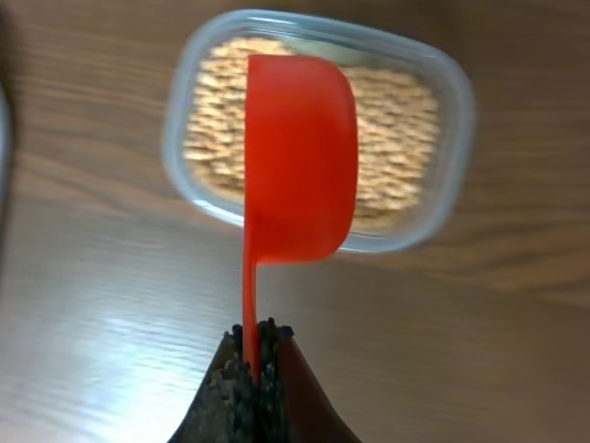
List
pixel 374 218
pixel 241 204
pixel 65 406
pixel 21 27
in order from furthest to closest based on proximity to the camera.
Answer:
pixel 65 406 → pixel 21 27 → pixel 374 218 → pixel 241 204

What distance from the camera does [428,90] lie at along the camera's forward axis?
0.834 ft

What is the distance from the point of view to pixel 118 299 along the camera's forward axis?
12.27 inches

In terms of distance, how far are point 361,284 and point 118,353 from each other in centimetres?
18.9

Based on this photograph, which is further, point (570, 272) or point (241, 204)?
point (570, 272)

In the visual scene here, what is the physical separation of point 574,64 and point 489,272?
0.501 feet

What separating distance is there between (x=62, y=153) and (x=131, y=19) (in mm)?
110

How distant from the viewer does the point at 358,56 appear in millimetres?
248

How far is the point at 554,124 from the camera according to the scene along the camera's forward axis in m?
0.314

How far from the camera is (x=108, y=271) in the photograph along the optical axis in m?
0.309

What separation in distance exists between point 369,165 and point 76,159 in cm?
20.9

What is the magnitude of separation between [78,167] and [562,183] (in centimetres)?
34.4

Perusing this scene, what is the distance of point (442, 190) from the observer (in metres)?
0.245

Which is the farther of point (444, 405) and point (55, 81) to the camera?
point (444, 405)

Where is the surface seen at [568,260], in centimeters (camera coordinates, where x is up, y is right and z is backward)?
(-2.7, 18.9, -32.3)

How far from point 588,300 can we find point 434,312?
106 mm

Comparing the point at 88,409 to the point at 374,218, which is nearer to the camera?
the point at 374,218

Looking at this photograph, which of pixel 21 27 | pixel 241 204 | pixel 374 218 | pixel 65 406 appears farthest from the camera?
pixel 65 406

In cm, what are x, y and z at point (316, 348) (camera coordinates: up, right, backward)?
(-9.2, 1.5, -32.1)

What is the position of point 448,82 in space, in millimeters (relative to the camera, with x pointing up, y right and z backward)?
(75, 82, -242)

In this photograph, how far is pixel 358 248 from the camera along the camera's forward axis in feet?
0.809

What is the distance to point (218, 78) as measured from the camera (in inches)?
9.53

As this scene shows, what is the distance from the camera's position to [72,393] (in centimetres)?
31.7
